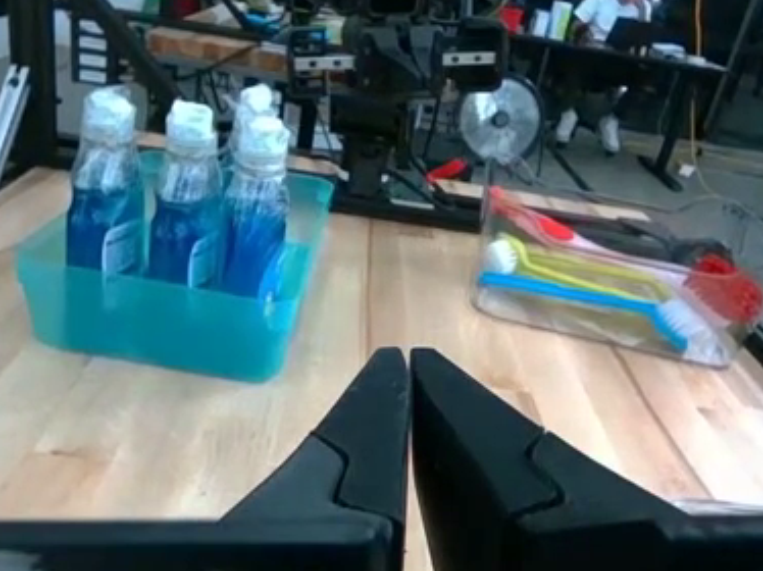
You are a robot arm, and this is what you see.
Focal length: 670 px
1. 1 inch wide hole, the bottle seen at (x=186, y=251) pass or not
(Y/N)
N
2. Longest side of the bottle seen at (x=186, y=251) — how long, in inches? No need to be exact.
roughly 4 inches
